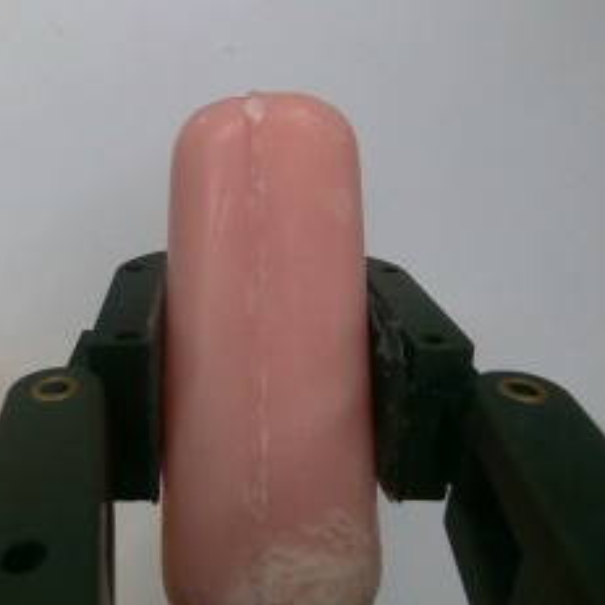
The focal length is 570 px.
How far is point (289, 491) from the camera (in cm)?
7.2
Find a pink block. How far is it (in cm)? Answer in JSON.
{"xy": [271, 561], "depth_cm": 7.0}
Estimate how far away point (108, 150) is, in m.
0.292
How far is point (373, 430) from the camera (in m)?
0.082
